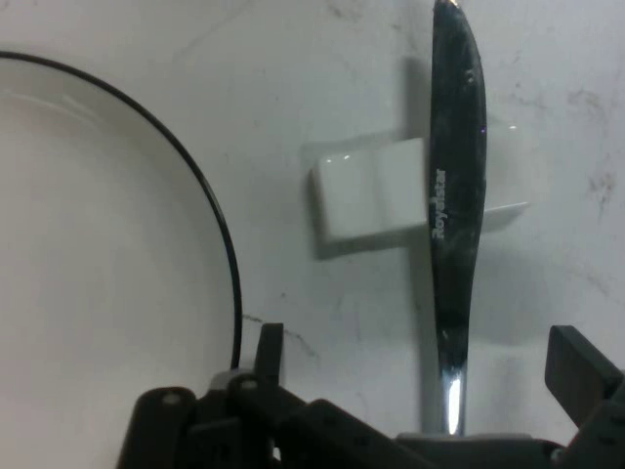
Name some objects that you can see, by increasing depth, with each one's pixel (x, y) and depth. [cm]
1. silver table knife: [457, 186], 19.8 cm
2. white plate: [119, 276], 21.5 cm

